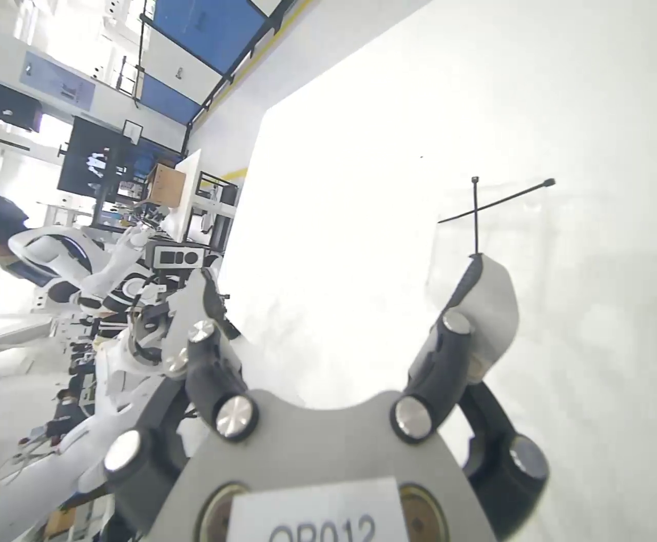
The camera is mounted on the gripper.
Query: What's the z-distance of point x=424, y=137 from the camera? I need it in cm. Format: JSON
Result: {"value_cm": 27.8}
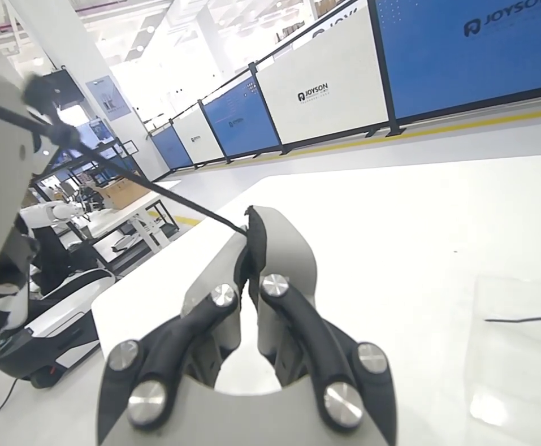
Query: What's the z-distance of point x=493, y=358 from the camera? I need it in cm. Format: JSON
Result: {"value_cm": 19.7}
